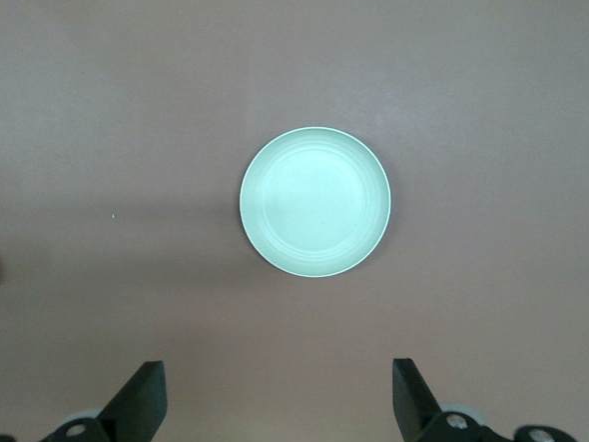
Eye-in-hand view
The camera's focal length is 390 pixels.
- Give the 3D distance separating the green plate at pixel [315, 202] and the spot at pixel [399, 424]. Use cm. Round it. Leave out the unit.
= 46
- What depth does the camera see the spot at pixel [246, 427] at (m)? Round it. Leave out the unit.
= 0.66
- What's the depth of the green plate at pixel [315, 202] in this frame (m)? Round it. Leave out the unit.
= 0.59
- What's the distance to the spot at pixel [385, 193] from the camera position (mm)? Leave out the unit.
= 571
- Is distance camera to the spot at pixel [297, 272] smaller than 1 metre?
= Yep
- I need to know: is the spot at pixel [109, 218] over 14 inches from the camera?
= Yep
